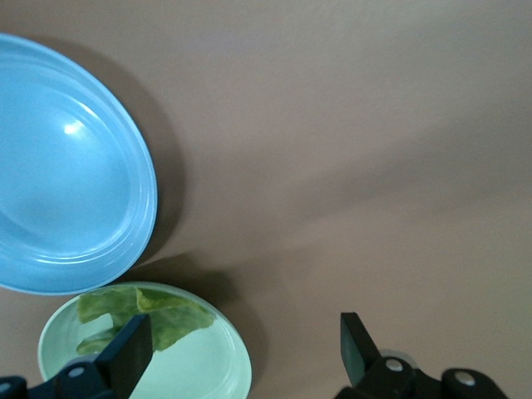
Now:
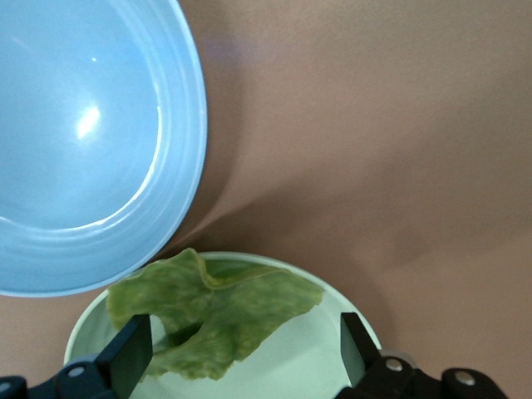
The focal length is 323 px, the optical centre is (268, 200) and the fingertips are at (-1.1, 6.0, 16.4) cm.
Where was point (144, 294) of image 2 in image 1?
[102, 302]
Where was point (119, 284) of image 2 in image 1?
[86, 295]
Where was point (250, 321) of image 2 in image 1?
[170, 326]
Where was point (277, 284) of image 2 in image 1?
[188, 308]
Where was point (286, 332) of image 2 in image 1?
[195, 336]
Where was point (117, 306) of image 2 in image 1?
[83, 307]
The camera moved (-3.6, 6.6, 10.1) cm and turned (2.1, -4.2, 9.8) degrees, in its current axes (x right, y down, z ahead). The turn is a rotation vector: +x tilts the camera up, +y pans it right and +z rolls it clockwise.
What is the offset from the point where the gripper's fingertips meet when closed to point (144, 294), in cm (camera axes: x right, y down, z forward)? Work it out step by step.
Match in image 1: (102, 302)
Lens distortion: small
Corrected for the turn = (102, 302) rotated by (-2.1, 4.2, -9.8) degrees = (149, 336)
Shift in y = 336 - 294 = 42 px
Pixels from centre = 336 - 200 = 136 px
Depth = (focal length * move down - pixels from centre * move ahead) / shift = (323 * 6.6 - 136 * 10.1) / 42 = (2131.8 - 1373.6) / 42 = 758.2 / 42 = 18.1 cm
Right of the camera = (x - centre x) * depth / focal length = (144 - 268) * 18.1 / 323 = -6.9 cm
Down from the camera = (y - centre y) * depth / focal length = (294 - 200) * 18.1 / 323 = 5.3 cm
Offset = (right, down, depth) - fingertips = (-6.9, 5.3, 18.1) - (-1.1, 6.0, 16.4) = (-5.8, -0.7, 1.7) cm
Would the fingertips close on that exact spot? no
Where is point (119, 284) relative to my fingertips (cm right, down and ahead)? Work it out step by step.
Match in image 1: (86, 295)
Lens distortion: small
Corrected for the turn = (86, 295) rotated by (-2.1, 4.2, -9.8) degrees = (133, 331)
Shift in y = 331 - 284 = 47 px
Pixels from centre = 331 - 200 = 131 px
Depth = (focal length * move down - pixels from centre * move ahead) / shift = (323 * 6.6 - 131 * 10.1) / 47 = (2131.8 - 1323.1) / 47 = 808.7 / 47 = 17.2 cm
Right of the camera = (x - centre x) * depth / focal length = (119 - 268) * 17.2 / 323 = -7.9 cm
Down from the camera = (y - centre y) * depth / focal length = (284 - 200) * 17.2 / 323 = 4.5 cm
Offset = (right, down, depth) - fingertips = (-7.9, 4.5, 17.2) - (-1.1, 6.0, 16.4) = (-6.8, -1.5, 0.8) cm
Would the fingertips close on that exact spot? no
